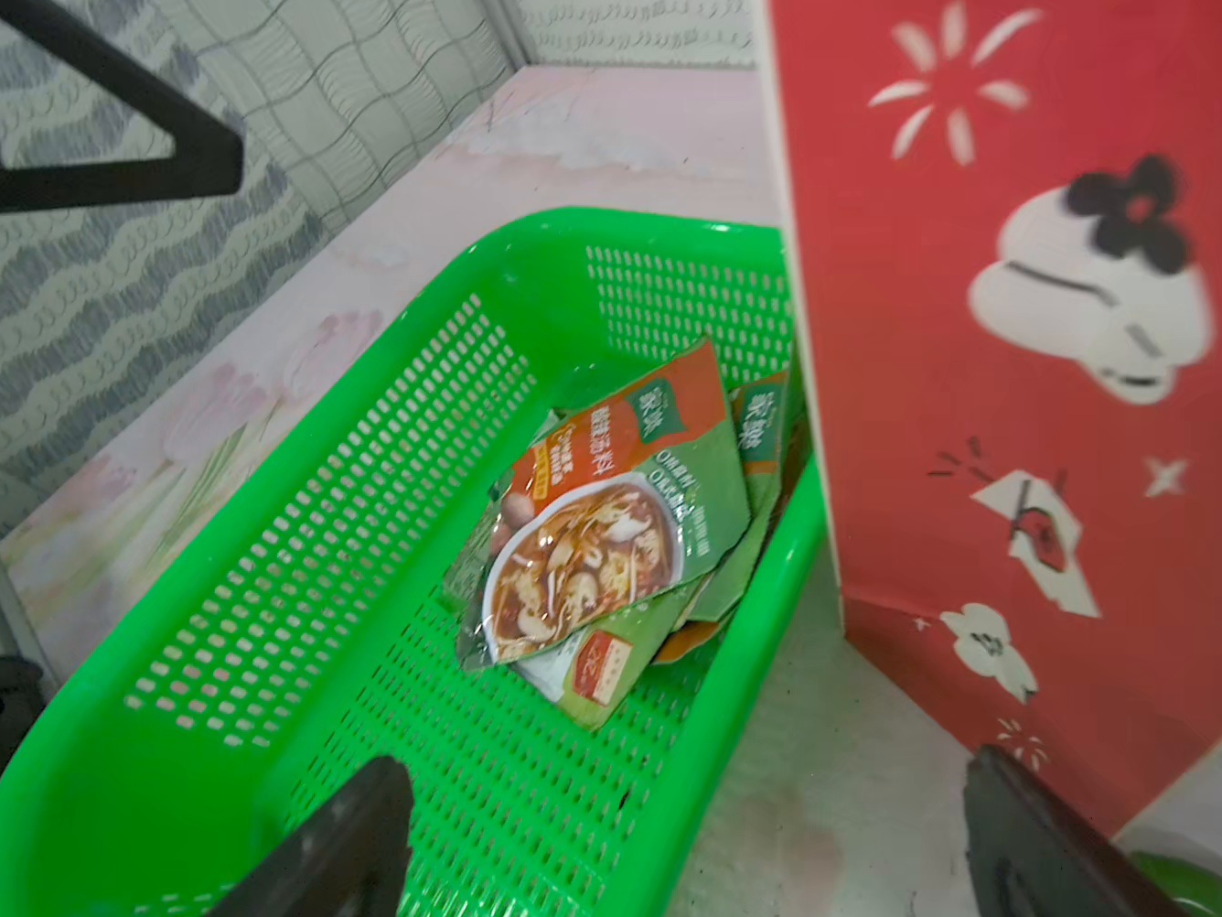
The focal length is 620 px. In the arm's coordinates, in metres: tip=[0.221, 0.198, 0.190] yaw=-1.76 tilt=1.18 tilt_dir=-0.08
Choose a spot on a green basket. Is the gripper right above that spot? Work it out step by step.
Green basket: at (275, 669)
Going straight down, the gripper lands at: (805, 904)
Gap right in the image: about -0.251 m
Gap up in the image: about 0.090 m
Image right, in the arm's axes = (cos(yaw), sin(yaw)) = (cos(-1.76), sin(-1.76)) = (-0.188, -0.982)
Image up, in the arm's axes = (-sin(yaw), cos(yaw)) = (0.982, -0.188)
Move = gap right * image right + gap up * image up = -0.251 * (-0.188, -0.982) + 0.090 * (0.982, -0.188) = (0.136, 0.230) m
Goal = tip + move = (0.221, 0.198) + (0.136, 0.230) = (0.357, 0.428) m
Length of the move = sqrt(0.136^2 + 0.230^2) = 0.267 m
Lined up (within 0.02 m)? 0.267 >= 0.02, so no
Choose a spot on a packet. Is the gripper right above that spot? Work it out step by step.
Packet: at (616, 513)
Going straight down, the gripper lands at: (805, 904)
Gap right in the image: about -0.061 m
Gap up in the image: about 0.129 m
Image right, in the arm's axes = (cos(yaw), sin(yaw)) = (cos(-1.76), sin(-1.76)) = (-0.188, -0.982)
Image up, in the arm's axes = (-sin(yaw), cos(yaw)) = (0.982, -0.188)
Move = gap right * image right + gap up * image up = -0.061 * (-0.188, -0.982) + 0.129 * (0.982, -0.188) = (0.138, 0.036) m
Goal = tip + move = (0.221, 0.198) + (0.138, 0.036) = (0.359, 0.234) m
Length of the move = sqrt(0.138^2 + 0.036^2) = 0.143 m
Lined up (within 0.02 m)? 0.143 >= 0.02, so no
